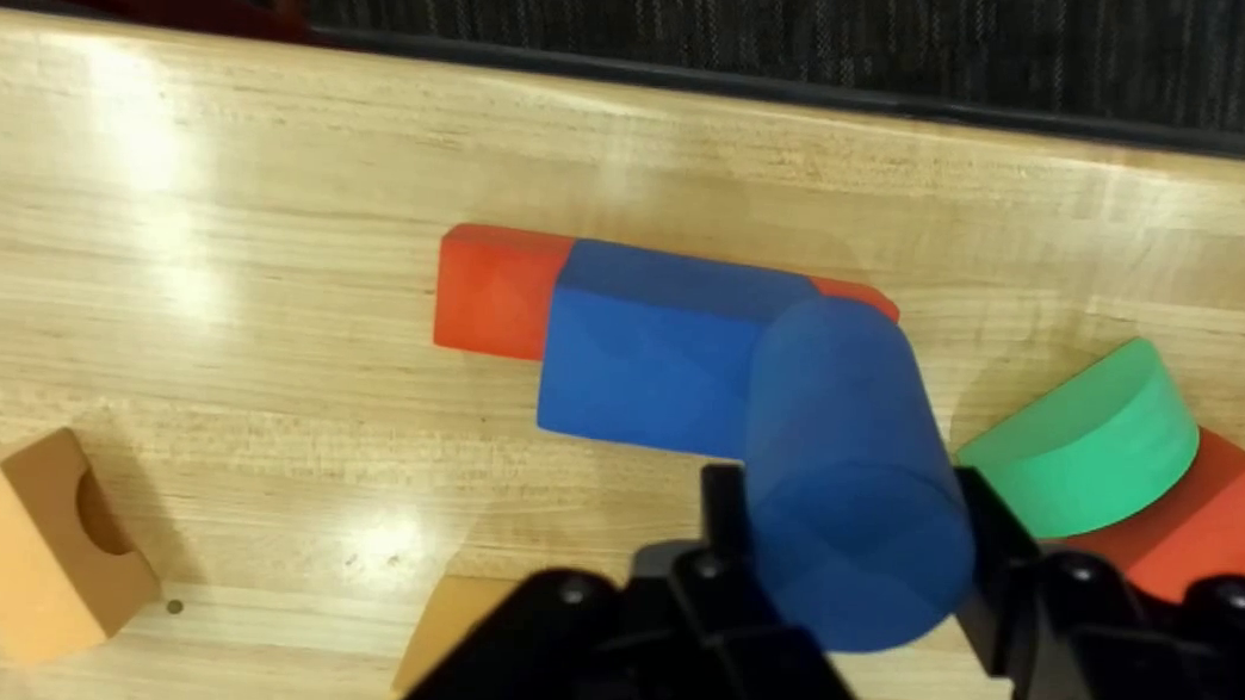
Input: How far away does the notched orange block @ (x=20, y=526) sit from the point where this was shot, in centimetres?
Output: approx. 30.5 cm
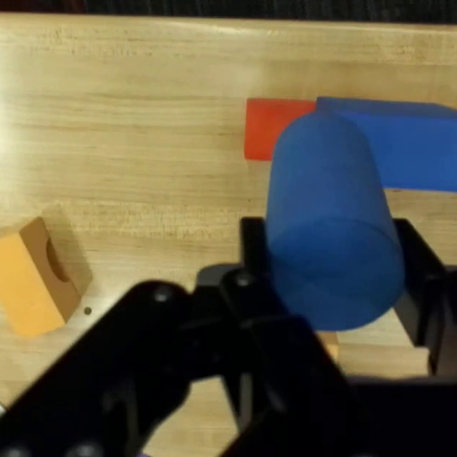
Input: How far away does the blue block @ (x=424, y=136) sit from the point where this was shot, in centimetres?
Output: approx. 25.7 cm
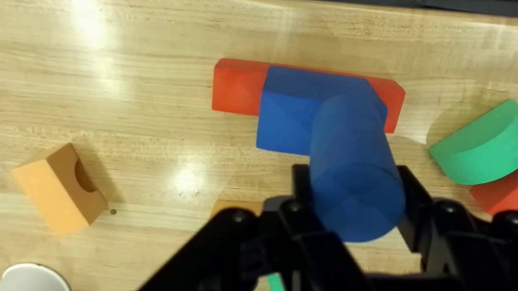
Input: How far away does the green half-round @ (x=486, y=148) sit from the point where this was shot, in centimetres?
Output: approx. 29.1 cm
